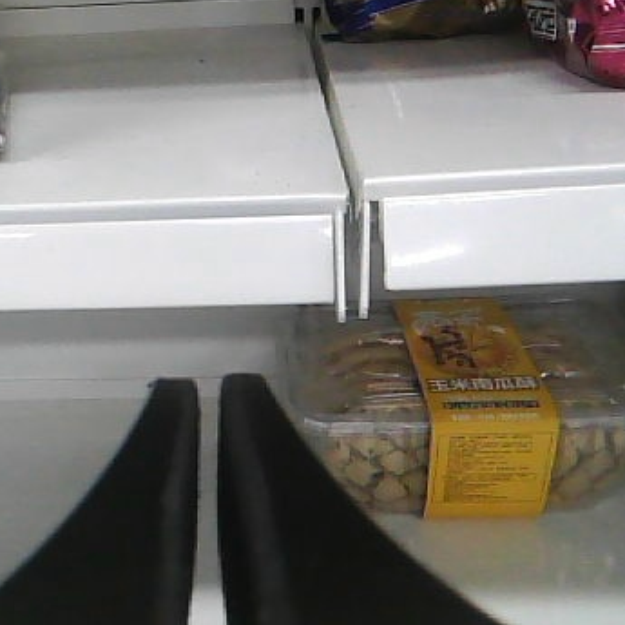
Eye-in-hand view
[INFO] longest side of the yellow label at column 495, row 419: 15 cm
